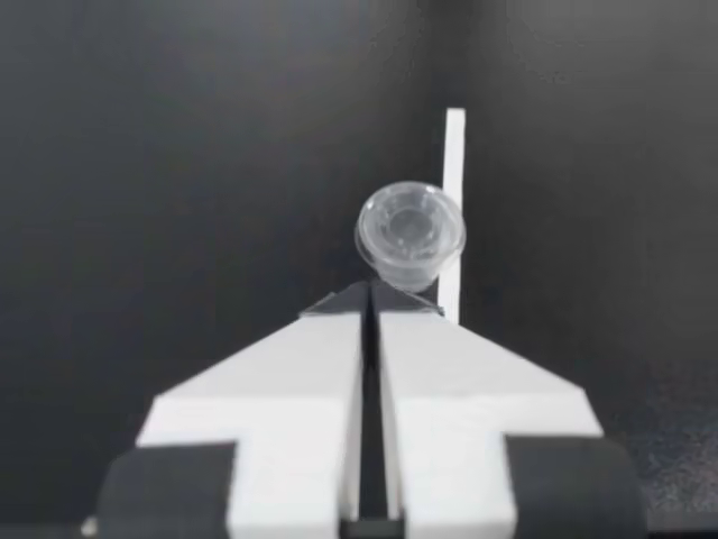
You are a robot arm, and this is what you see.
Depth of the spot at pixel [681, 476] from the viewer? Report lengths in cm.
Its depth is about 27.1 cm.
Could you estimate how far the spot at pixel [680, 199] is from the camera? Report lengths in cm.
That's 34.4 cm.
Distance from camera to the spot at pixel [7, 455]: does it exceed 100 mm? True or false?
true
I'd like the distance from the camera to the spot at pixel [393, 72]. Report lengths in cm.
39.1 cm from the camera.
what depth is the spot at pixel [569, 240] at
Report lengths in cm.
Maybe 32.9 cm.
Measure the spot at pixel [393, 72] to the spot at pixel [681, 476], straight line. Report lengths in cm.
Approximately 24.6 cm.
